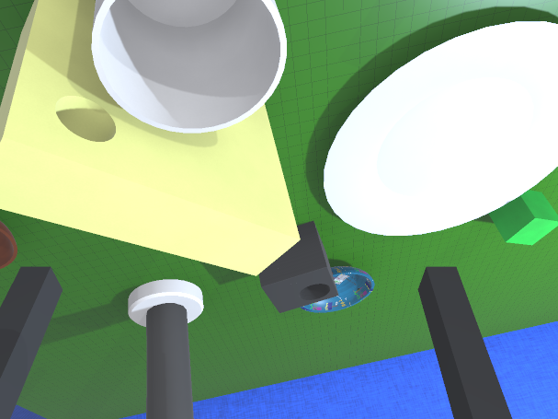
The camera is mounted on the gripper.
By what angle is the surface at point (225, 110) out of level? 90 degrees
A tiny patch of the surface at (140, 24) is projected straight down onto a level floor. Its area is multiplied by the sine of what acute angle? 0 degrees
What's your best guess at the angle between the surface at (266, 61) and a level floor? 90 degrees
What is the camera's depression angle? 38 degrees
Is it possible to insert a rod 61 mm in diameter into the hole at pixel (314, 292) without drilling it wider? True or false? false
